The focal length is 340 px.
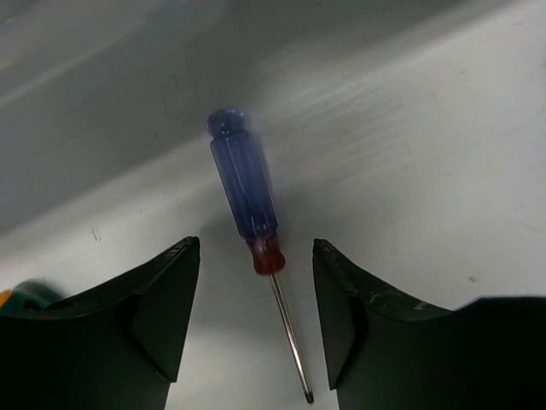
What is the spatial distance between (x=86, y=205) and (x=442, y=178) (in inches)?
6.41

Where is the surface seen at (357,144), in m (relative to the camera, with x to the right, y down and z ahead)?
(0.036, -0.026, 0.148)

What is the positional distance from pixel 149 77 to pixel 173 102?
13 mm

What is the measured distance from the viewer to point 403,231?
16.3 centimetres

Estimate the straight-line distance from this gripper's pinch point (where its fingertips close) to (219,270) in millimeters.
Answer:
32

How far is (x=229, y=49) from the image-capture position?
0.441 ft

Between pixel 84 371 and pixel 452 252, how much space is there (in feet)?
0.53

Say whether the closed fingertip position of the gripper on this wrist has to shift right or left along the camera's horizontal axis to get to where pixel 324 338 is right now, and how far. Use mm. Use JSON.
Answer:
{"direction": "right", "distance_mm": 23}

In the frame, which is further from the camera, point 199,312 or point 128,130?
point 199,312

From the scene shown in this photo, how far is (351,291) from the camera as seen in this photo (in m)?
0.09

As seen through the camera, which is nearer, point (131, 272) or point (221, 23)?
point (131, 272)

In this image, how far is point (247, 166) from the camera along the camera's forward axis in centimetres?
14.5

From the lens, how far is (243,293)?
0.564ft

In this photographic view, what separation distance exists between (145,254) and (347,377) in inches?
4.46

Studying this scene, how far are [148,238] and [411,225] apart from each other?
12.5 cm

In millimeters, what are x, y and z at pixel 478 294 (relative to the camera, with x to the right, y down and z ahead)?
(105, 46, 175)

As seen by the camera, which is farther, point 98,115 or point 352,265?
point 98,115

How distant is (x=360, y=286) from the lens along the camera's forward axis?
9.2 cm

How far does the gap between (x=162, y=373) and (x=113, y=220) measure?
8.1 centimetres

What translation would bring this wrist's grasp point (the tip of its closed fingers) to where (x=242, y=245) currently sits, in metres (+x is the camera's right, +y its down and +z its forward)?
(-0.010, 0.003, 0.013)

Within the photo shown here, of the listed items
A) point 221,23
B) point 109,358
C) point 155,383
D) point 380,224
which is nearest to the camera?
point 109,358

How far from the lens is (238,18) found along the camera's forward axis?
0.13 metres

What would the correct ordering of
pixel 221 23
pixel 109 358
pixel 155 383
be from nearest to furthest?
pixel 109 358
pixel 155 383
pixel 221 23

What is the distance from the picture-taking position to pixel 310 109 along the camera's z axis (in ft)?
0.47

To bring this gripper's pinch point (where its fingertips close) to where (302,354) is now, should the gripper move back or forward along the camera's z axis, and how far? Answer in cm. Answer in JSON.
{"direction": "forward", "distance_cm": 3.6}

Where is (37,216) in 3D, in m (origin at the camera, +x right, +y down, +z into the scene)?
(-0.111, 0.006, 0.156)

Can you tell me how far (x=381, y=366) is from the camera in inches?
2.44
